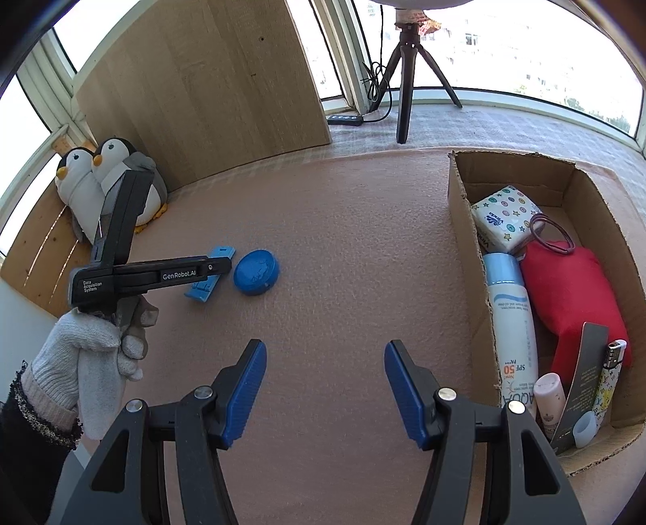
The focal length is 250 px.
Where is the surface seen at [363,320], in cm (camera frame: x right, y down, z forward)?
(3.2, 3.4, 20.4)

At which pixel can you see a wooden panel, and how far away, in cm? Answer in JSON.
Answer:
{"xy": [210, 89], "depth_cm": 29.0}

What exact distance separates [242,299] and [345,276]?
11.0 cm

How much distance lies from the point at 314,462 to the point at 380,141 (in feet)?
1.31

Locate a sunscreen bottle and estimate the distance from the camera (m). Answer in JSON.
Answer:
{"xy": [513, 323], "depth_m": 0.131}

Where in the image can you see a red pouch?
(565, 291)

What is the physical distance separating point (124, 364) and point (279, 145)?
0.38 metres

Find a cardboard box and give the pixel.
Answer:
(460,226)

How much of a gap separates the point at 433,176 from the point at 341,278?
17.2 cm

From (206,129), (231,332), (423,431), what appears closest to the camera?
(423,431)

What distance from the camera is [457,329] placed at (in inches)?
6.91

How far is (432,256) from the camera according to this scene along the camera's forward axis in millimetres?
213

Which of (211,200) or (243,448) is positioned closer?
(243,448)

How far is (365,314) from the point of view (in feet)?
0.68

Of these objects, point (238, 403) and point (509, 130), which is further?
point (509, 130)

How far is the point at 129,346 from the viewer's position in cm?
16.0

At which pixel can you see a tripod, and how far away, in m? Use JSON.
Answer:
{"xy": [408, 81], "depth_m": 0.255}

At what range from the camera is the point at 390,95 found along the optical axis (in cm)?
35.7

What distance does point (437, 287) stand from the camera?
0.648 feet

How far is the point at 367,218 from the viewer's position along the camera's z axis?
25.6 cm

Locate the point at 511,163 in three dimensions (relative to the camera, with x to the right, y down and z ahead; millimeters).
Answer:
(182, -114, 172)

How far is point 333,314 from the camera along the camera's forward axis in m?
0.21
